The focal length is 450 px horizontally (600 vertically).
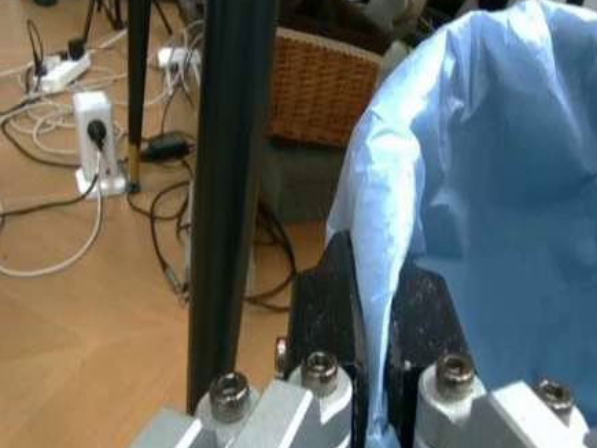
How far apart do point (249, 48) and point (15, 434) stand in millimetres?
572

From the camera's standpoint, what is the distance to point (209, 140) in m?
0.294

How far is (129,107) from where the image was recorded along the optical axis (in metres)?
0.965

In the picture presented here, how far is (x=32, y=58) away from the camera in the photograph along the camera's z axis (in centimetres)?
151.8

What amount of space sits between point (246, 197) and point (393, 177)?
22.2cm

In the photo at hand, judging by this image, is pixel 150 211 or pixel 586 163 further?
pixel 150 211

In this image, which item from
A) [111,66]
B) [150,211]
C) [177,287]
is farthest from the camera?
[111,66]

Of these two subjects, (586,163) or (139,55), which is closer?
(586,163)

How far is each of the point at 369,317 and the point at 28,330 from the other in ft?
2.630

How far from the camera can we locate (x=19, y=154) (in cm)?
110.5

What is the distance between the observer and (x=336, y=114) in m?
1.047

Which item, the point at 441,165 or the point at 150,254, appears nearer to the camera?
the point at 441,165

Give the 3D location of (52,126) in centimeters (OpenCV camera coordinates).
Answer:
(-64.7, -19.2, 121.7)

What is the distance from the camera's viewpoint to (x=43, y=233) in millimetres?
913

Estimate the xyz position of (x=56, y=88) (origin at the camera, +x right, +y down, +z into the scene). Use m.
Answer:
(-0.715, -0.301, 1.372)

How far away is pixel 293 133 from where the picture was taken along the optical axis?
3.406ft

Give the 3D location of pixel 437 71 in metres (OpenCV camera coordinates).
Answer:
(0.038, -0.031, 0.121)

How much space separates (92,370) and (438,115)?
70.3cm

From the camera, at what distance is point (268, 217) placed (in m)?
1.049

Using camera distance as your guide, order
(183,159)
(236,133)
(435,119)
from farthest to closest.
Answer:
(183,159) > (236,133) > (435,119)

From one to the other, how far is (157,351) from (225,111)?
535 mm

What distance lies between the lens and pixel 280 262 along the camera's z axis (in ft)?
3.061

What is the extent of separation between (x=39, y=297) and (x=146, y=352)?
0.219 metres
